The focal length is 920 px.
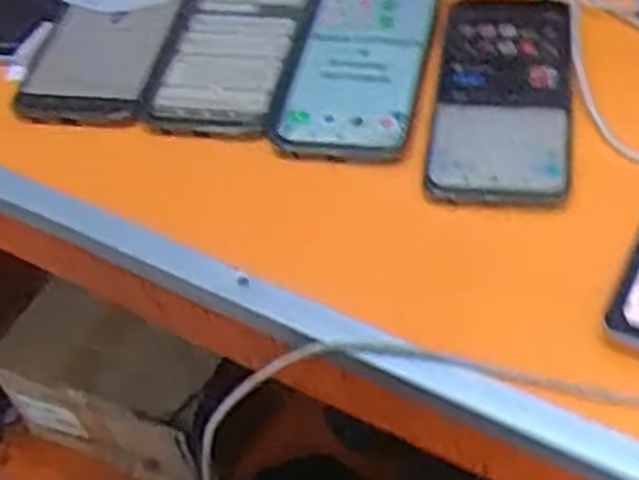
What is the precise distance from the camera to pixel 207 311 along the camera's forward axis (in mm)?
486

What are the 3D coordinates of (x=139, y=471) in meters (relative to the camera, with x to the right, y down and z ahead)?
(-0.224, 0.289, 1.173)

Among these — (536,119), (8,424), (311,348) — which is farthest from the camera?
(8,424)

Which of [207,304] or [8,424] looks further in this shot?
[8,424]

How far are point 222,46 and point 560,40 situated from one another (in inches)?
8.24

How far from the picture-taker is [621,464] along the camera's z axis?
0.387 m

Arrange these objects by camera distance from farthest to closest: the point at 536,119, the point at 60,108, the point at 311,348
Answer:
the point at 60,108 → the point at 536,119 → the point at 311,348

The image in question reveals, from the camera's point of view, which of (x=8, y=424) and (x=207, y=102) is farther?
(x=8, y=424)

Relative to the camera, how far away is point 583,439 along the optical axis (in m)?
0.396

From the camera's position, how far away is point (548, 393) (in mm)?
414

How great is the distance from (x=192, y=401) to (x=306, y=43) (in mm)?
550

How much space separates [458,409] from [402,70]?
0.226 m

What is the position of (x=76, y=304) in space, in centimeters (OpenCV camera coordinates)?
(-27.6, 7.4, 108.6)

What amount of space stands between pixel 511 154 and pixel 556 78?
0.068 meters

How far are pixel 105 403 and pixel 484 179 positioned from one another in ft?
2.224

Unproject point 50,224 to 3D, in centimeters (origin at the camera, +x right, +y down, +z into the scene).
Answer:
(-14.6, -0.8, 52.1)

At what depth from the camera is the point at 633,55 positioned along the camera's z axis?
0.544 metres

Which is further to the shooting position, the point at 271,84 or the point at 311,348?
the point at 271,84

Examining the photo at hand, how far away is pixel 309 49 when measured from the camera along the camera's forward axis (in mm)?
574

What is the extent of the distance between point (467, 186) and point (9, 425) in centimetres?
86.3

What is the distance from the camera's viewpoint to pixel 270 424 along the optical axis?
0.824 meters

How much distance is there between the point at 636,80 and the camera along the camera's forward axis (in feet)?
1.739

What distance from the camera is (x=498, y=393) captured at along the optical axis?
16.31 inches
